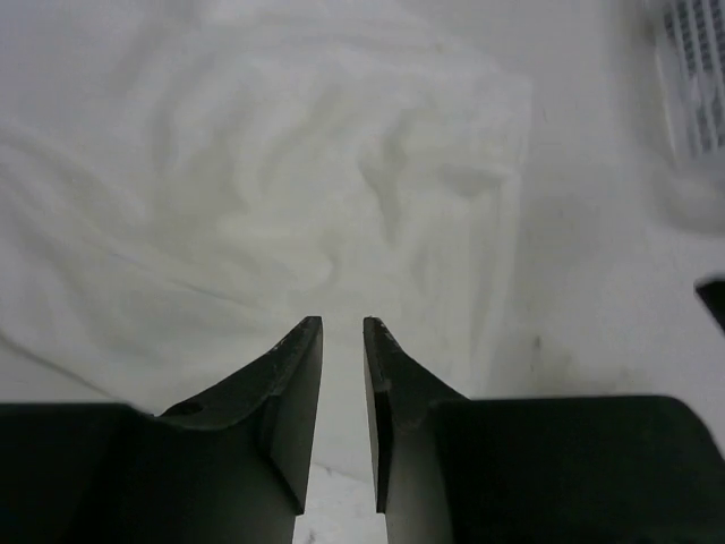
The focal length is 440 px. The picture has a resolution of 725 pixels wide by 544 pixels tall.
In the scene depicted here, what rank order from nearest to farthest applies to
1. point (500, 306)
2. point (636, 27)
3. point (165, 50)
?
point (165, 50) → point (500, 306) → point (636, 27)

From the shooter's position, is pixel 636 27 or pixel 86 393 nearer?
pixel 86 393

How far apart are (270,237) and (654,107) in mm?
422

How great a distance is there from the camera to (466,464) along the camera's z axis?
0.133 ft

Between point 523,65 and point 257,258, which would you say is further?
point 523,65

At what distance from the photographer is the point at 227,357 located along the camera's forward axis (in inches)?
8.78

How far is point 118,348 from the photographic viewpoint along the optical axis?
0.665 ft

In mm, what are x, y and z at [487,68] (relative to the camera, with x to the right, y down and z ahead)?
(103, -162, 338)

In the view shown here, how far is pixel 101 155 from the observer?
21.1 centimetres

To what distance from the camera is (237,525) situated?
0.066 m

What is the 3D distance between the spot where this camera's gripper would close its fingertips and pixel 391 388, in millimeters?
64

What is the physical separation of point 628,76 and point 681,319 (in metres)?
0.237

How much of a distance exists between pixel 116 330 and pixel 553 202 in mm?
316

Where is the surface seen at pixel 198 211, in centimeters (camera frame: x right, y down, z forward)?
(-8.0, -3.5, 22.8)

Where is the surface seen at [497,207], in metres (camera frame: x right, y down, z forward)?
(0.104, -0.051, 0.320)

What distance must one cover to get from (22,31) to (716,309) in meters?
0.359

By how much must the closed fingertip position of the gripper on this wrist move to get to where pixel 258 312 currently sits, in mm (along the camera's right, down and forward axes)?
(-46, 1, 84)

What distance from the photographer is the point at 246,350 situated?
0.228 m

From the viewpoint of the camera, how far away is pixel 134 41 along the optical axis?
0.226 meters

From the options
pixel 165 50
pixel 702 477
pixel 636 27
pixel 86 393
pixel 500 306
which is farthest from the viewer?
pixel 636 27

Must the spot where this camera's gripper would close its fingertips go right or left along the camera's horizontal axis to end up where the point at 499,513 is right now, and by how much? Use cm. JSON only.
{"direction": "right", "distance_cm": 1.6}

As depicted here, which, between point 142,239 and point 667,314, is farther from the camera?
point 667,314

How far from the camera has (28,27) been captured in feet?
0.676

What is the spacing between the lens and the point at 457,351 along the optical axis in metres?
0.286

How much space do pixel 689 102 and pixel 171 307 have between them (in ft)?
1.616

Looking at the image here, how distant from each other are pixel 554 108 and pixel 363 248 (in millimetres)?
228

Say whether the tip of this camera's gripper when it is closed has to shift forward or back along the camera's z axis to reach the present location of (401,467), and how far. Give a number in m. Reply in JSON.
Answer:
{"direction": "back", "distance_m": 0.084}
